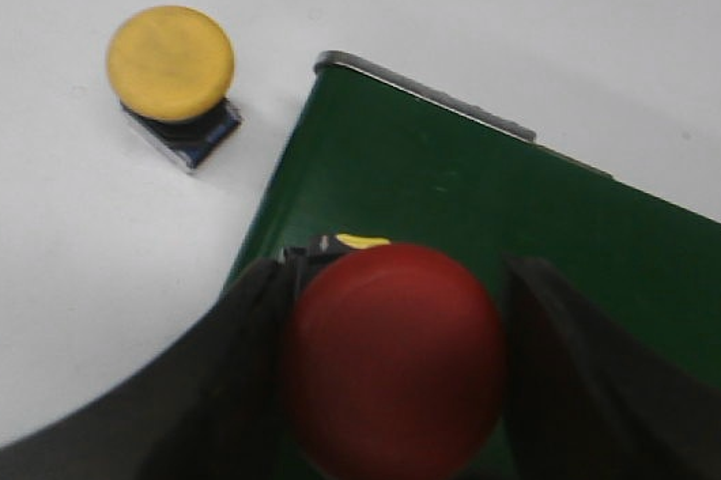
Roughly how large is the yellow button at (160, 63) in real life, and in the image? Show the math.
Real span ≈ 3.7 cm
Edges: (108, 63), (233, 63)
Span in pixels = 233 − 108 = 125 px
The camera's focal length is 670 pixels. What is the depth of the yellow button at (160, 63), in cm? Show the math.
Distance from the camera = focal length × real span / span in pixels = 670 × 3.7 / 125 = 19.8 cm
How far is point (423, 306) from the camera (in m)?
0.108
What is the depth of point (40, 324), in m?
0.247
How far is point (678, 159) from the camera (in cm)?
32.8
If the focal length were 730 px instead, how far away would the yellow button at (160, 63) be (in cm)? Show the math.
Distance from the camera = focal length × real span / span in pixels = 730 × 3.7 / 125 = 21.6 cm
